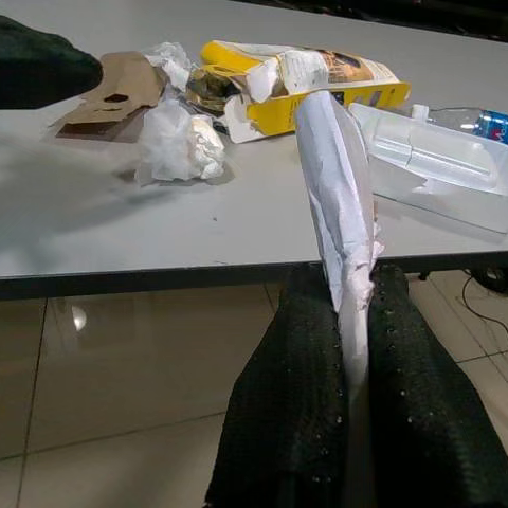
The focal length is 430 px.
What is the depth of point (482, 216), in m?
0.308
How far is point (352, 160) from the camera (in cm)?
9.1
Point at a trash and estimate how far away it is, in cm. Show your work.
Position in the image: (181, 148)
Endpoints: (175, 99), (181, 179)
Span in the image = √((181 − 175)² + (179 − 99)²) = 80 px
Real span ≈ 4.9 cm
Depth = focal length × real span / span in the image = 430 × 4.9 / 80 = 26.3 cm
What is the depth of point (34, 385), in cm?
85.6
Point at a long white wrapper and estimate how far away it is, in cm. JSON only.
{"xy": [332, 148], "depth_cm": 9.0}
